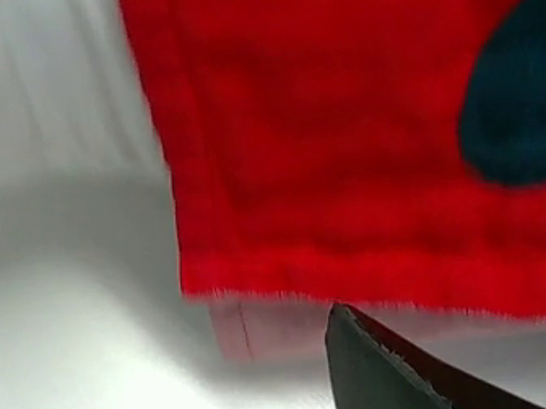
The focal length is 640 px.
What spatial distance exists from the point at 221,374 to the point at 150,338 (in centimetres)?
5.2

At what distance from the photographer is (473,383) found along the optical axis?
10.0 centimetres

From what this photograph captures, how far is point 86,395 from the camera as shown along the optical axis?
38.9 cm

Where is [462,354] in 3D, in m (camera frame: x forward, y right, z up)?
(0.397, 0.113, -0.091)

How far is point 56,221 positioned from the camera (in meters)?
0.431

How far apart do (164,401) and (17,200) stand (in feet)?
0.585

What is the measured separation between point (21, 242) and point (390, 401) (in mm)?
373

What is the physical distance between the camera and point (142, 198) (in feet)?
1.432

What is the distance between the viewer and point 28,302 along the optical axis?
410mm

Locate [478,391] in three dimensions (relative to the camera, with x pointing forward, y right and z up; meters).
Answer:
(0.096, 0.030, -0.028)

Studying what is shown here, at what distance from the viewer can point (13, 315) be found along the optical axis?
407 millimetres

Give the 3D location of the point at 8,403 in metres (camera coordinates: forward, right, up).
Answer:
(0.387, -0.171, -0.129)

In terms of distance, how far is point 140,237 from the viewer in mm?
426

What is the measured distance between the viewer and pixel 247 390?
0.391 m

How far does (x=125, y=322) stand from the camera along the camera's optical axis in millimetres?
406
